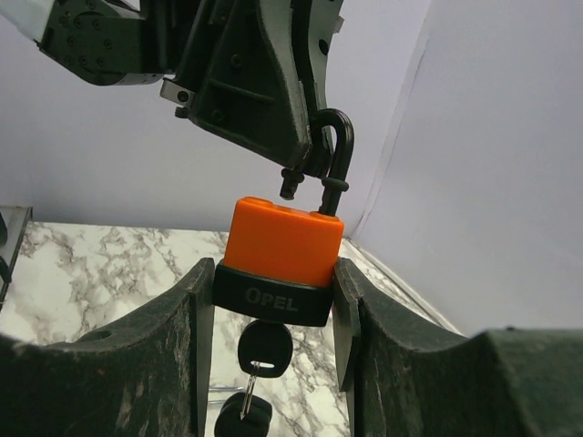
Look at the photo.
Pixel (x=374, y=278) — depth? Answer: 82.0 cm.
What is the distance between the camera and pixel (x=476, y=102)? Answer: 71.4 cm.
If I'm looking through this camera, how far away is pixel (x=146, y=211)? Answer: 73.5 cm.
What's the z-distance of pixel (x=274, y=422) from the camera? Answer: 40.9 cm.
Pixel (x=374, y=278) to pixel (x=476, y=102), how far? Answer: 42.5 cm.
How far does pixel (x=415, y=327) lie from the point of view of this shot? Answer: 7.7 cm.
Please tell me the depth of pixel (x=220, y=91) as seen from the camera. Answer: 18.6 cm.
